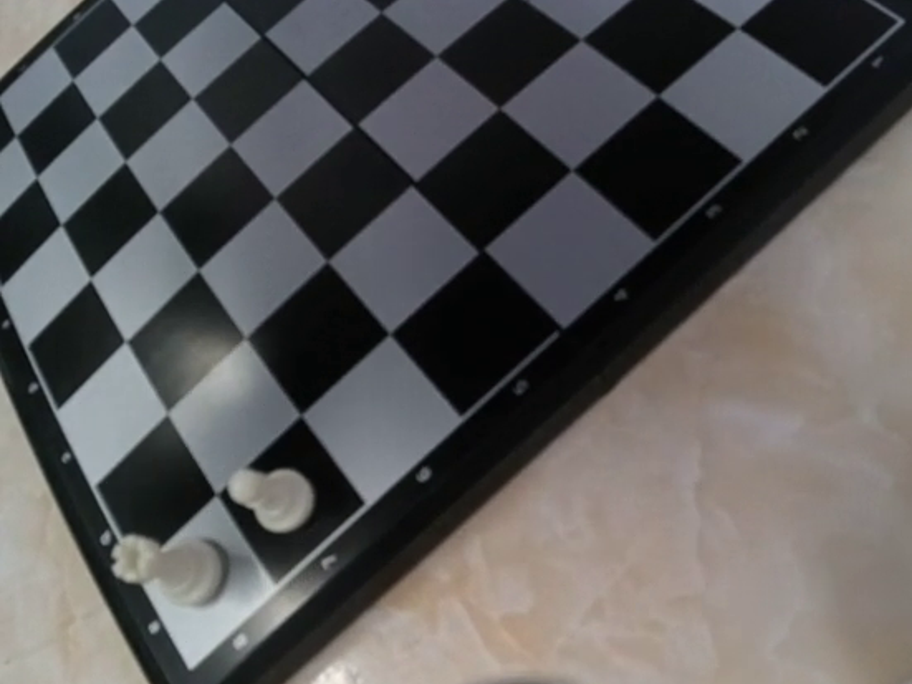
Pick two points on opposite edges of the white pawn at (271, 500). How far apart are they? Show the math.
Actual size ≈ 1.5 cm
Endpoints: (271, 472), (271, 530)
Size in pixels = 530 - 472 = 58 px
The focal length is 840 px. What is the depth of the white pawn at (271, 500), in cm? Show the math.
Depth = focal length × actual size / size in pixels = 840 × 1.5 / 58 = 21.7 cm
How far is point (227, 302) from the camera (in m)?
0.236
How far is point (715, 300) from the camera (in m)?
0.215
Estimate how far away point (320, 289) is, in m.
0.229
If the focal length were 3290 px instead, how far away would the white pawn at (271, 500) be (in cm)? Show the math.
Depth = focal length × actual size / size in pixels = 3290 × 1.5 / 58 = 85.1 cm
